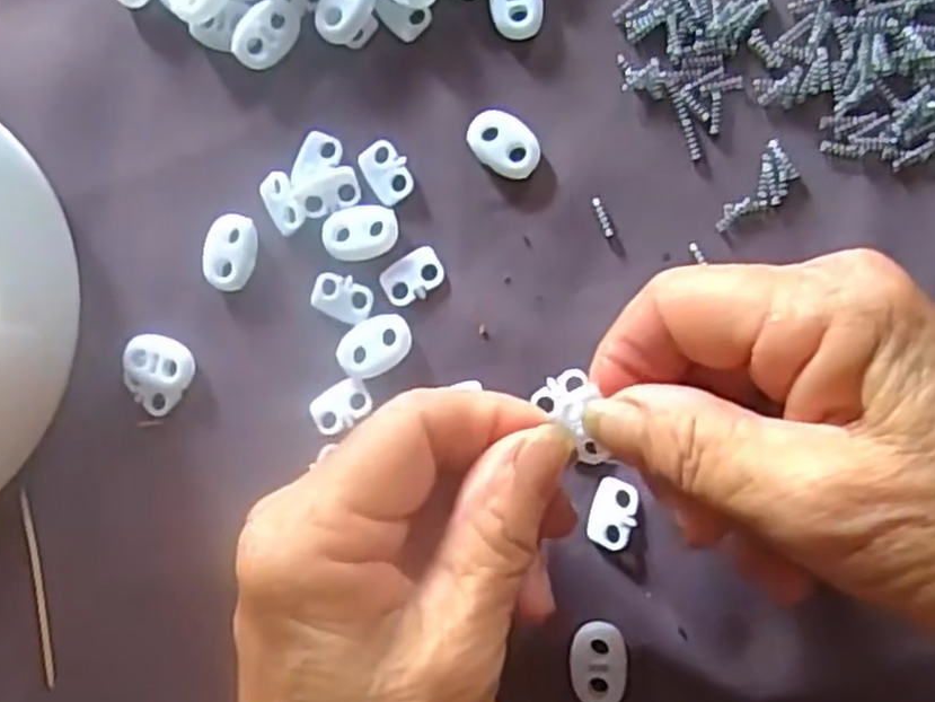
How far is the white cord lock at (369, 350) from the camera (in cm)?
25.2
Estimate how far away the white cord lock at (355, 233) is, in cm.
25.4
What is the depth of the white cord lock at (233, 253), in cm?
26.0
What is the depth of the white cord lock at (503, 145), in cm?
25.0
